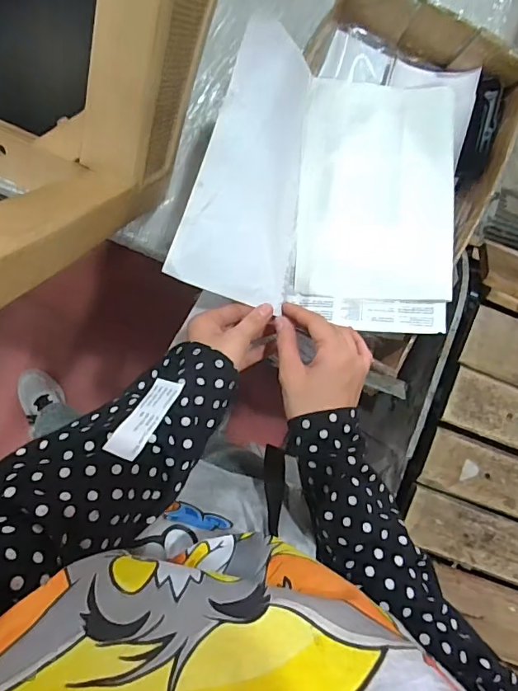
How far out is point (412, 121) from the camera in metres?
0.529

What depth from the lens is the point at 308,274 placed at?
1.696 ft

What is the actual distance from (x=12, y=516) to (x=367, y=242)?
416 mm

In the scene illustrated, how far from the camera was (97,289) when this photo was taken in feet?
3.878

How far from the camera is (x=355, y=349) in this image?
455mm

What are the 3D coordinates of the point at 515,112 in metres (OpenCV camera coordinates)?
(0.278, -0.252, 0.512)

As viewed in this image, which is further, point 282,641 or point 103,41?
point 103,41

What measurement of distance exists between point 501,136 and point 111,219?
432mm

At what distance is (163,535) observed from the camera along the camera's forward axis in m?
0.361

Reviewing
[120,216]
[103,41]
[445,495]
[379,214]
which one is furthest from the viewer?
[445,495]

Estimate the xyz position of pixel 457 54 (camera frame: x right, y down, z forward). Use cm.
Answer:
(21.4, -31.5, 51.1)

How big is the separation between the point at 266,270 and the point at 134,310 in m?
0.840

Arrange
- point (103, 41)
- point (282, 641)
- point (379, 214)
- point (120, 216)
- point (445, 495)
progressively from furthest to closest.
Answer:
point (445, 495) → point (379, 214) → point (120, 216) → point (103, 41) → point (282, 641)

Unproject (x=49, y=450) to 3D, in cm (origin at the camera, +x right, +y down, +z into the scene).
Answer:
(-15.6, 7.8, 35.2)

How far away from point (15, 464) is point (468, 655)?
13.92 inches

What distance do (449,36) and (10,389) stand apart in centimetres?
124.6

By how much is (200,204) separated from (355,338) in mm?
195

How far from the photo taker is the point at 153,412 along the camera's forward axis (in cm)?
36.4

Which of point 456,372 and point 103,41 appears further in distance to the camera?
point 456,372

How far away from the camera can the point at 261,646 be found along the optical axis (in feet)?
0.609

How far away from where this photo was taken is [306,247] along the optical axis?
521 mm

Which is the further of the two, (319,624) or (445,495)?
(445,495)

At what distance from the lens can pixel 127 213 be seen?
446 millimetres
